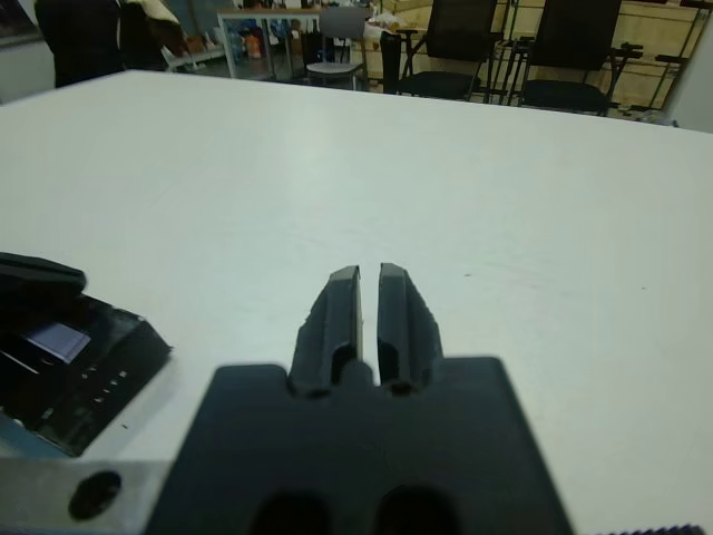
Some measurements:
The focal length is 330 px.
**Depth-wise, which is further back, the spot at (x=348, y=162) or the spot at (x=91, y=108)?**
spot at (x=91, y=108)

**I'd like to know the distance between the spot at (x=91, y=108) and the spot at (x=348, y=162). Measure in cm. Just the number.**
47.9

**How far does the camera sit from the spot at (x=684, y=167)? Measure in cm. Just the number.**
33.3

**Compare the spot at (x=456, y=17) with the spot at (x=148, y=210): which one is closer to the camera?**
spot at (x=148, y=210)

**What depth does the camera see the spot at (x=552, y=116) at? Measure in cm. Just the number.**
45.4

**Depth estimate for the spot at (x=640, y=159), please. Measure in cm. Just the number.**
34.6

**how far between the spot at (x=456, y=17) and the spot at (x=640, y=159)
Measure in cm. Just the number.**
239.2

